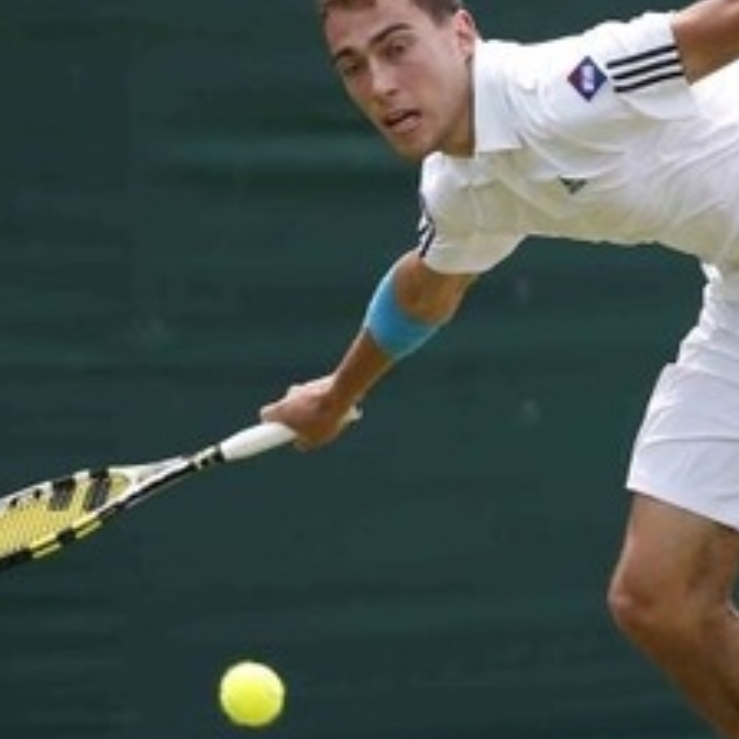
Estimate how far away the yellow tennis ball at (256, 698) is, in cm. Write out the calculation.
Endpoints: (217, 694), (286, 694)
Physical span ≈ 13.3 cm
Apparent span = 286 − 217 = 69 px
Focal length ≈ 8390 px
Depth = focal length × physical span ÷ apparent span = 8390 × 13.3 ÷ 69 = 1617.2 cm
